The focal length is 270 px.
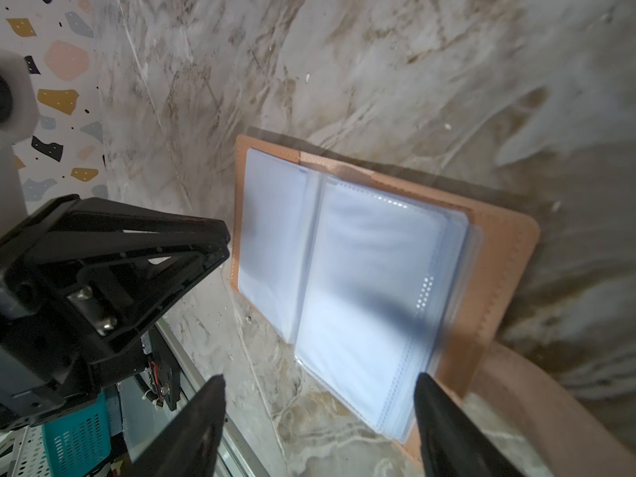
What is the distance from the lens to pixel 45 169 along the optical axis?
0.487 meters

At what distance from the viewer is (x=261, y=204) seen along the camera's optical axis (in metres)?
0.160

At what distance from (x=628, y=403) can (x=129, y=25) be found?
1.529 ft

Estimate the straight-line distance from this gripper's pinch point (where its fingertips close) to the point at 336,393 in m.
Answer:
0.048

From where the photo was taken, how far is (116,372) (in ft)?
1.160

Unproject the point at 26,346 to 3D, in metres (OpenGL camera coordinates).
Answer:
(-0.119, -0.041, -0.110)

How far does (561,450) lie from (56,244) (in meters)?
0.197

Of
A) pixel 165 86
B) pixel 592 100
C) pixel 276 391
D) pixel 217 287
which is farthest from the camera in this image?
pixel 165 86

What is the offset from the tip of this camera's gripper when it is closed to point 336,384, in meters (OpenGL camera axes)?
(0.008, -0.019, -0.040)

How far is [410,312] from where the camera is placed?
103 mm

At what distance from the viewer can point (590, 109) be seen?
69 mm

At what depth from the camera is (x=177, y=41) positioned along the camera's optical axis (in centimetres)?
22.9

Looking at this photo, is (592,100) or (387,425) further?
(387,425)

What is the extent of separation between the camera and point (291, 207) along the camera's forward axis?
0.143 metres

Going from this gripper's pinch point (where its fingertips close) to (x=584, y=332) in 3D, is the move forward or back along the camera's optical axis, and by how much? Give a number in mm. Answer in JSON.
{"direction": "back", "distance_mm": 20}

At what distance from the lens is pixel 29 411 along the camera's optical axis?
11.9 centimetres

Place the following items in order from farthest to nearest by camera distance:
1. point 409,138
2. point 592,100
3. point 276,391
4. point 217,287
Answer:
point 217,287 → point 276,391 → point 409,138 → point 592,100

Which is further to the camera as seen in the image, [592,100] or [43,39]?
[43,39]

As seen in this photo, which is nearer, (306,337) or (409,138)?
(409,138)

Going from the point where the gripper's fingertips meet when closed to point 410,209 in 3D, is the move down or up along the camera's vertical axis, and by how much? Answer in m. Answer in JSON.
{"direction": "up", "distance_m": 0.060}

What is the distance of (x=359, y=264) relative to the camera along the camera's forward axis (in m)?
0.117

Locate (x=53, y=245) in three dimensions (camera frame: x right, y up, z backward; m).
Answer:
(-0.112, -0.003, -0.114)

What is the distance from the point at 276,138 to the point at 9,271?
0.127 m

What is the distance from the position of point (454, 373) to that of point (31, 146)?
0.689 meters

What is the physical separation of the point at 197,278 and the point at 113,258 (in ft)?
0.139

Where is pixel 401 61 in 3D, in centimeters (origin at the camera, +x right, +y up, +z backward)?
(3.2, 6.3, -10.1)

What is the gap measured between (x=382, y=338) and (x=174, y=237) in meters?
0.110
